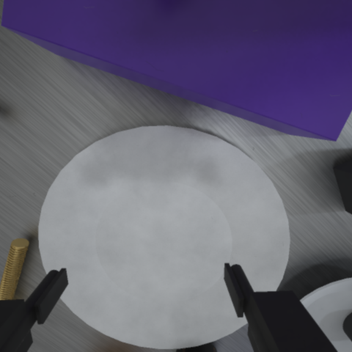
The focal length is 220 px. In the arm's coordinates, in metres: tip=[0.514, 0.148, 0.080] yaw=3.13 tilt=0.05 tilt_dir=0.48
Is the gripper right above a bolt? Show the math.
Bolt: pixel (12, 269)
Spot straight below the gripper: (161, 197)
Offset right in the picture ≈ -0.158 m
Offset up in the picture ≈ -0.072 m
Picture right, in the arm's axes = (cos(yaw), sin(yaw)) = (cos(3.13), sin(3.13)) = (-1.000, 0.012)
Picture up, in the arm's axes = (-sin(yaw), cos(yaw)) = (-0.012, -1.000)
Move = offset right × picture right + offset up × picture up = -0.158 × (-1.000, 0.012) + (-0.072) × (-0.012, -1.000) = (0.159, 0.070) m
Goal = tip + move = (0.514, 0.148) + (0.159, 0.070) = (0.673, 0.218) m
Distance to move = √(0.159² + 0.070²) = 0.174 m
Lined up (within 0.02 m)? 0.174 ≥ 0.02, so no
